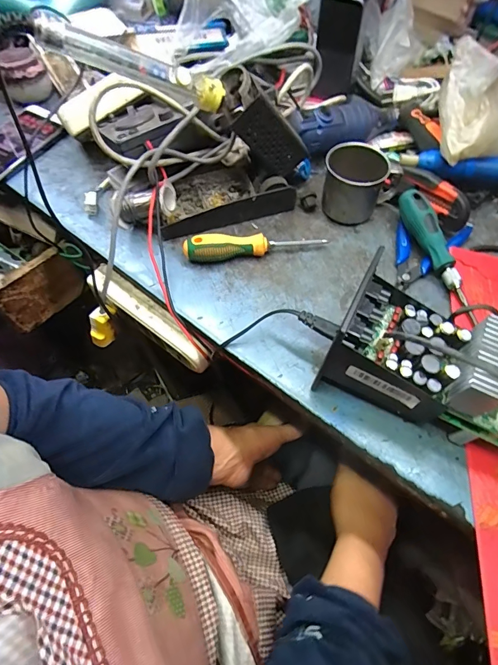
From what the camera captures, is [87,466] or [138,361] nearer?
[87,466]

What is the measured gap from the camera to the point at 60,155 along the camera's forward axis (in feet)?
1.795

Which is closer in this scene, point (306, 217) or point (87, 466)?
point (87, 466)

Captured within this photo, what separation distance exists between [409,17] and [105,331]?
0.614 meters

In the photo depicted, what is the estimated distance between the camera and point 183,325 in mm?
424

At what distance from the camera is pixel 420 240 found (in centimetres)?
42.0

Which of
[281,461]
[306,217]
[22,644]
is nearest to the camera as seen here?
[22,644]

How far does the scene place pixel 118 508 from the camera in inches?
14.12

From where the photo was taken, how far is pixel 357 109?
489 mm

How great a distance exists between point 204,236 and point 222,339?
0.378 ft

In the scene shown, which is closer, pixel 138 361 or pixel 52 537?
pixel 52 537

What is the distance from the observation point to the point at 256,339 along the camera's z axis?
0.390 meters

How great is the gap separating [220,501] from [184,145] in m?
0.441

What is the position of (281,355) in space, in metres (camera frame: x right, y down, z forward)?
(0.032, 0.023, 0.380)

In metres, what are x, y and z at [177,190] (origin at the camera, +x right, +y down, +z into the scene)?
(-0.086, -0.170, 0.484)

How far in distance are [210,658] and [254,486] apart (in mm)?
231

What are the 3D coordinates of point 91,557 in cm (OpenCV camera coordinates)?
(-10.3, 14.8, 25.3)

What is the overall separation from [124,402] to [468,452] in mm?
343

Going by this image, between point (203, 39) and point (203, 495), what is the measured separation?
607mm

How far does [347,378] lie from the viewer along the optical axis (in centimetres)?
32.6

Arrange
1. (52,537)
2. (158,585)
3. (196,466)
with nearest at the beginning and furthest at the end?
1. (52,537)
2. (158,585)
3. (196,466)

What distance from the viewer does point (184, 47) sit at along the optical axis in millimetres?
528

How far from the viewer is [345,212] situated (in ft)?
1.467
